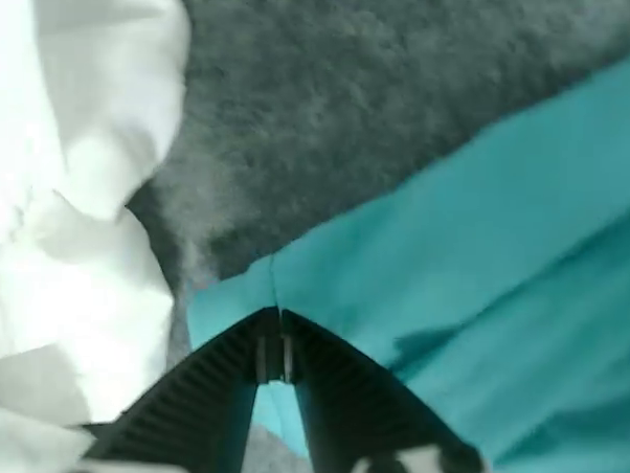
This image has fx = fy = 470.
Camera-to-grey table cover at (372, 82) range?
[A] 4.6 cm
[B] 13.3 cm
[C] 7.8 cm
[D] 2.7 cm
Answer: [B]
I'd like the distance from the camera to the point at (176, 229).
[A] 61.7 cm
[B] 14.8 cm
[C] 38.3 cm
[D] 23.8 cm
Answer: [B]
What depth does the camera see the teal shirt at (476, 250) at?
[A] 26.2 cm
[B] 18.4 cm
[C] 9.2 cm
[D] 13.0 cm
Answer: [D]
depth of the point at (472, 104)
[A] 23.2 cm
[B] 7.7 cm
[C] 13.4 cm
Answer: [C]
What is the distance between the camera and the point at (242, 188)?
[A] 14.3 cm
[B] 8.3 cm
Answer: [A]
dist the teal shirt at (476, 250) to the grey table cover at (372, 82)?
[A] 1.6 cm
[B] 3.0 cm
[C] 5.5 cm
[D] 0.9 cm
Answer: [C]
